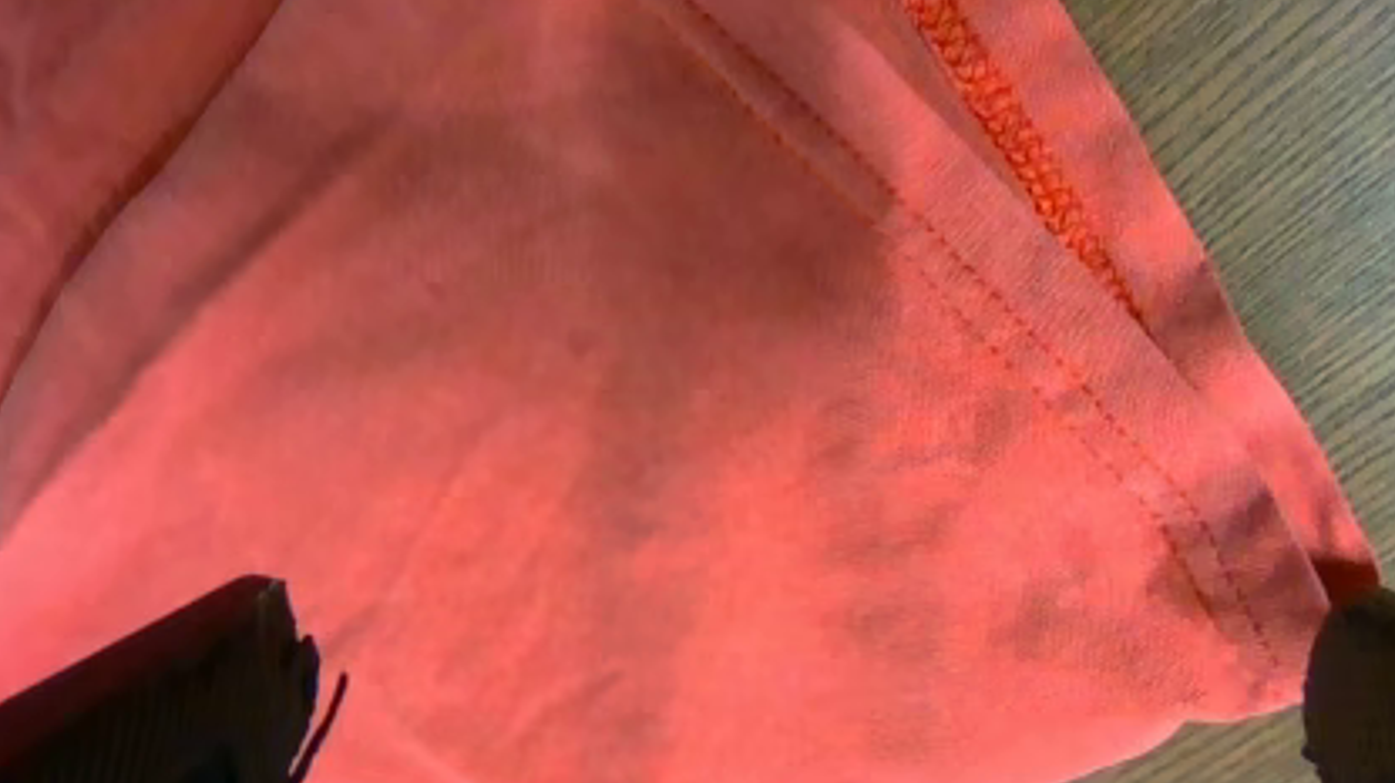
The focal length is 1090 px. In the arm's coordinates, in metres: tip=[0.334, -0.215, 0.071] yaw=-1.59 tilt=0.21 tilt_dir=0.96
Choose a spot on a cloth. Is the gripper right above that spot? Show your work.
Cloth: pixel (462, 210)
Spot straight below the gripper: (894, 332)
Gap right in the picture ≈ -0.067 m
Gap up in the picture ≈ 0.015 m
Picture right, in the arm's axes = (cos(yaw), sin(yaw)) = (cos(-1.59), sin(-1.59)) = (-0.019, -1.000)
Picture up, in the arm's axes = (-sin(yaw), cos(yaw)) = (1.000, -0.019)
Move = gap right × picture right + gap up × picture up = -0.067 × (-0.019, -1.000) + 0.015 × (1.000, -0.019) = (0.016, 0.067) m
Goal = tip + move = (0.334, -0.215) + (0.016, 0.067) = (0.350, -0.148) m
Distance to move = √(0.016² + 0.067²) = 0.069 m
Lined up (within 0.02 m)? 0.069 ≥ 0.02, so no
